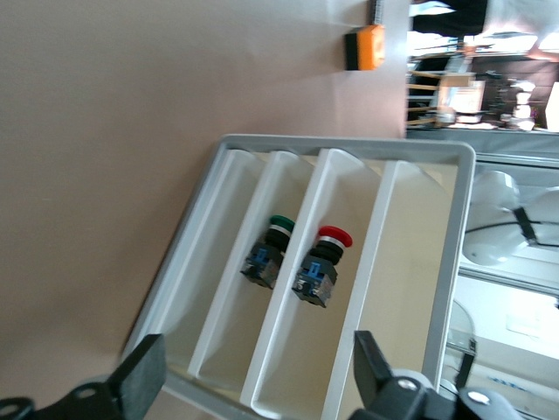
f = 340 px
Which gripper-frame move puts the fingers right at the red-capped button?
Right: 6.3 cm; up: 2.8 cm; forward: 18.3 cm.
